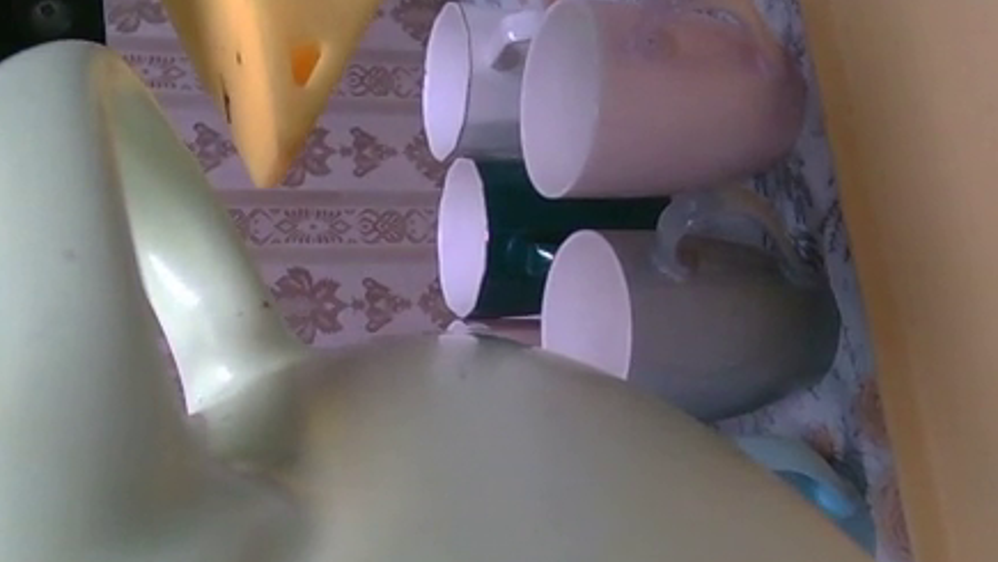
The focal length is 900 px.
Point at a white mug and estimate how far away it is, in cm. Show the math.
Position in the image: (478, 44)
Edge pixels: (465, 154), (487, 8)
Span in pixels = sqrt((487 - 465)^2 + (154 - 8)^2) = 148 px
Real span ≈ 7.5 cm
Depth = focal length * real span / span in pixels = 900 * 7.5 / 148 = 45.6 cm
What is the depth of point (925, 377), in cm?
30.8
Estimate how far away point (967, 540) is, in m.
0.29
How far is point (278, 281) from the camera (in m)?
0.74
